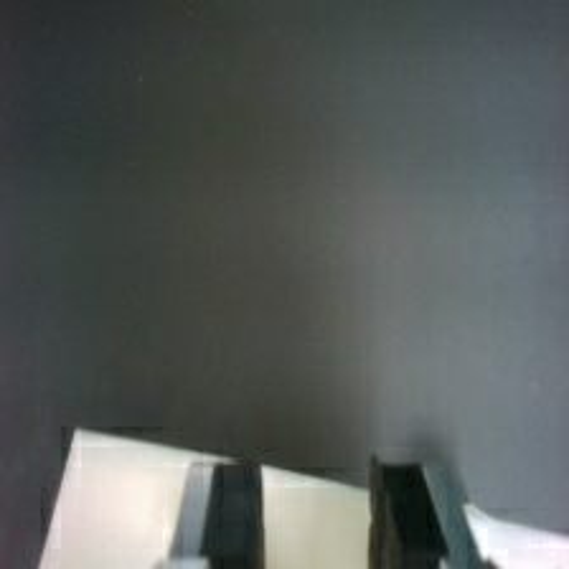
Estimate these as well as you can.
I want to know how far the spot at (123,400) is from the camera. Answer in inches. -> about 8.2 inches
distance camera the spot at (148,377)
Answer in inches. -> about 8.3 inches
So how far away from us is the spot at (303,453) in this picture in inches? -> about 8.0 inches
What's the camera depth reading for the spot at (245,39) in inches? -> about 8.8 inches
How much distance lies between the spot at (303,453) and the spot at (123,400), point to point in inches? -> about 3.7 inches
